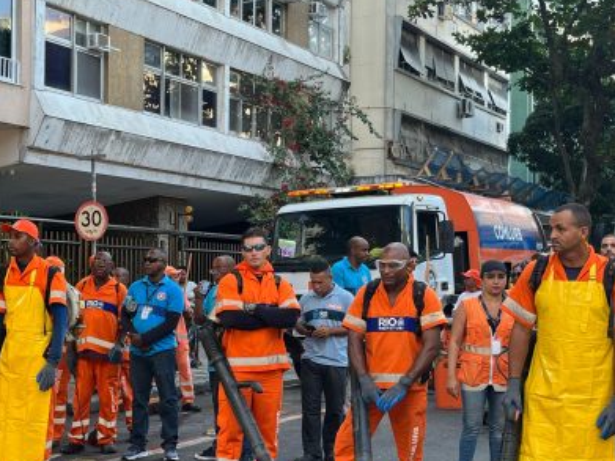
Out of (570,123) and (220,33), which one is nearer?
(220,33)

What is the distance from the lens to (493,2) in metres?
30.7

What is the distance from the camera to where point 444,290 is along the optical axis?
15.6 m

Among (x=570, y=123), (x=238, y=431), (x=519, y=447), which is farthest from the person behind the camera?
(x=570, y=123)

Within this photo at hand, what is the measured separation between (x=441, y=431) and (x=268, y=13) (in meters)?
18.9

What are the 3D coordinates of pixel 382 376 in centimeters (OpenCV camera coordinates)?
(47, 93, 701)

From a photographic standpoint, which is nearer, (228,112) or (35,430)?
(35,430)

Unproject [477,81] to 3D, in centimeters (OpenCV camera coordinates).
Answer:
(635, -563, 4217)

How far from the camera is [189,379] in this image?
12.9 meters

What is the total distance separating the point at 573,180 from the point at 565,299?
28.1 meters

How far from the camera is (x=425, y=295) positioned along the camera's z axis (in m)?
7.10

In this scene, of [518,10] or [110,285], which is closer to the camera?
[110,285]

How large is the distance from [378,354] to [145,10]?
17.2 m

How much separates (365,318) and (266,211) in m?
17.8

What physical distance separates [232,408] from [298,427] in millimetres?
4554

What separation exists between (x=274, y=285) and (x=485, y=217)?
35.6 ft

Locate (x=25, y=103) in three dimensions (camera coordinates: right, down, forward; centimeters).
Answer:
(-504, -229, 1925)

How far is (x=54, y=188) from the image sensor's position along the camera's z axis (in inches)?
870

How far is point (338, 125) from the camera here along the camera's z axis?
88.0 ft

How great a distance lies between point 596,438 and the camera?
19.6 ft

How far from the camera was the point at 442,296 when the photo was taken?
15.4m

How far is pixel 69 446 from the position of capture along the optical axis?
9.89m

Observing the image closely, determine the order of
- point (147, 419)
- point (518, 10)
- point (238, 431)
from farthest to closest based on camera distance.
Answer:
point (518, 10), point (147, 419), point (238, 431)
